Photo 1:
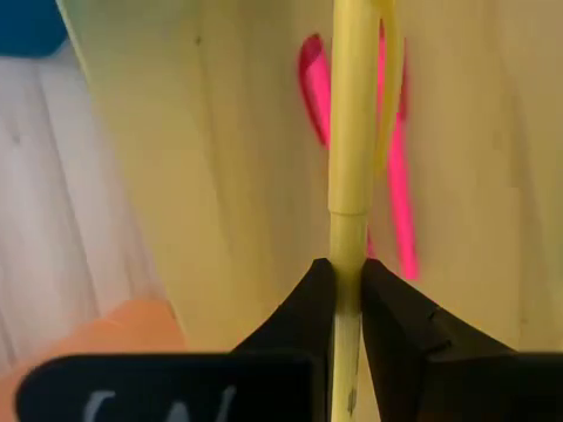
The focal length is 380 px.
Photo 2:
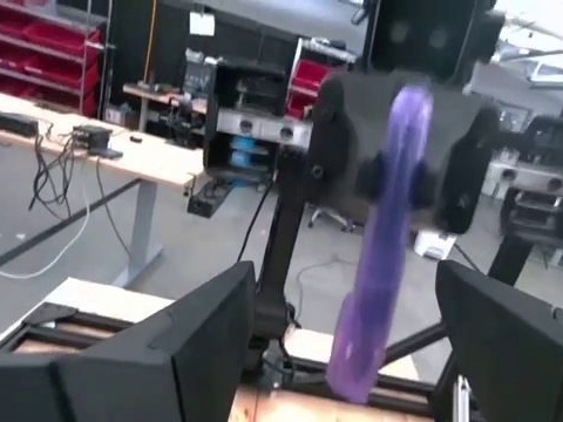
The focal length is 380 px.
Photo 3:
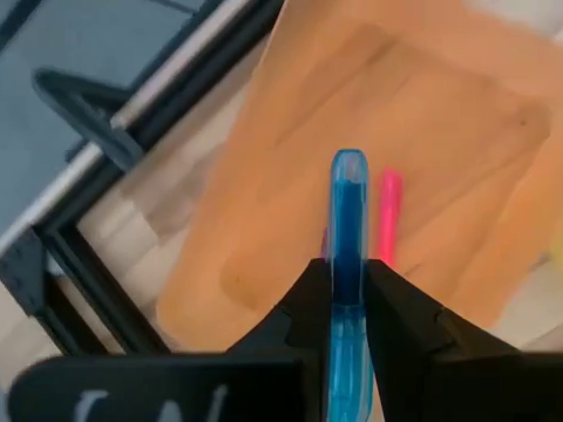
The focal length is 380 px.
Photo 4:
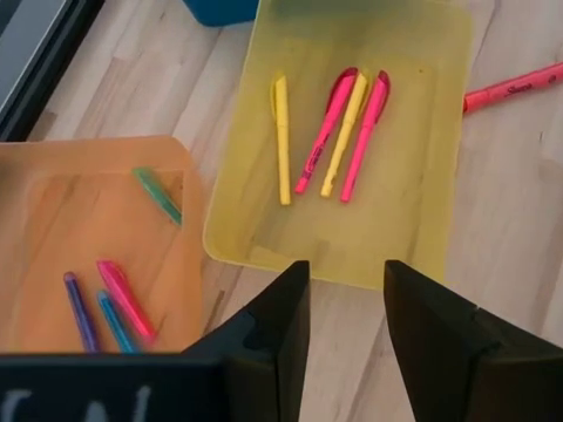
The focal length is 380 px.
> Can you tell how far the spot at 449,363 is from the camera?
6.3 cm
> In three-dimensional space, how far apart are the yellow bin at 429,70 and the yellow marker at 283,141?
16.9 cm
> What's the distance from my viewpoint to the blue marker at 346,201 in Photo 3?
9.8 cm
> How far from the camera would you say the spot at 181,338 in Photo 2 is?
6.5 cm
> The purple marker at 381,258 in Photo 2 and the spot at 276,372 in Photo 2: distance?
62.9 cm
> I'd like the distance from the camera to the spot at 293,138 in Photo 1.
20.7 cm
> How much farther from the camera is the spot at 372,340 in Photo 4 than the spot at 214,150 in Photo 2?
13.9 cm
